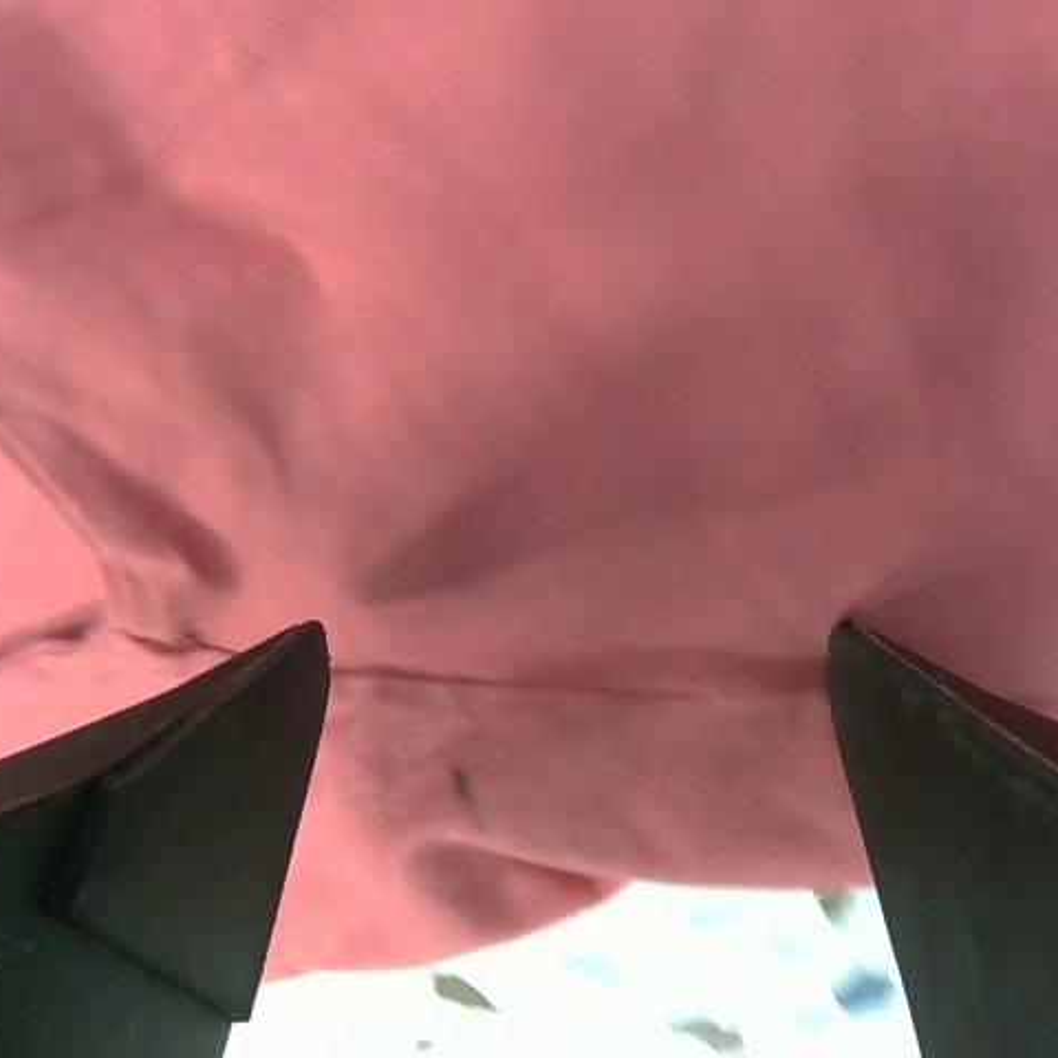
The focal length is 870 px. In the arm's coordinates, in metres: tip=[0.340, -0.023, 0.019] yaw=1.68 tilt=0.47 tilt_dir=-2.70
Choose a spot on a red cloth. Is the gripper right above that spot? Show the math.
Red cloth: pixel (574, 351)
Where the gripper would land: (582, 628)
Offset right in the image ≈ -0.001 m
Offset up in the image ≈ 0.050 m
Image right, in the arm's axes = (cos(yaw), sin(yaw)) = (cos(1.68), sin(1.68)) = (-0.109, 0.994)
Image up, in the arm's axes = (-sin(yaw), cos(yaw)) = (-0.994, -0.109)
Move = offset right × image right + offset up × image up = -0.001 × (-0.109, 0.994) + 0.050 × (-0.994, -0.109) = (-0.050, -0.006) m
Target = tip + move = (0.340, -0.023) + (-0.050, -0.006) = (0.290, -0.029) m
Distance to move = √((-0.050)² + (-0.006)²) = 0.050 m
Lined up (within 0.02 m)? 0.050 ≥ 0.02, so no
